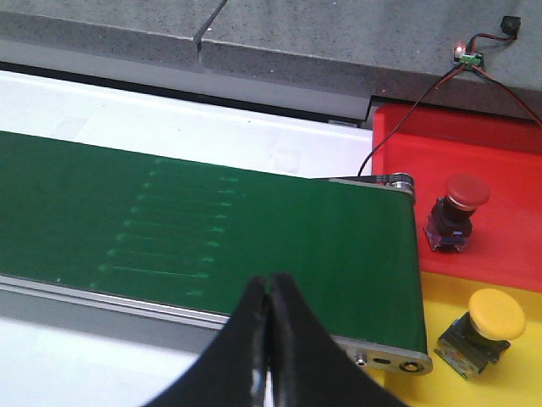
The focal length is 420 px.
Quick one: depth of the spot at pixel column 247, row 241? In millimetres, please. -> Looks like 334 millimeters.
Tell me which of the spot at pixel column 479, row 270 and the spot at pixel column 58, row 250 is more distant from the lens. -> The spot at pixel column 479, row 270, by depth.
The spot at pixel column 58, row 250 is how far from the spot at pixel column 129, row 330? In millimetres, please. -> approx 89 millimeters
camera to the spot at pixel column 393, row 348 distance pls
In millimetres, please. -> The camera is 280 millimeters from the spot at pixel column 393, row 348.
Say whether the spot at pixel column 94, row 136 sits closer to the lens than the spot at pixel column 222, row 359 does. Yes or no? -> no
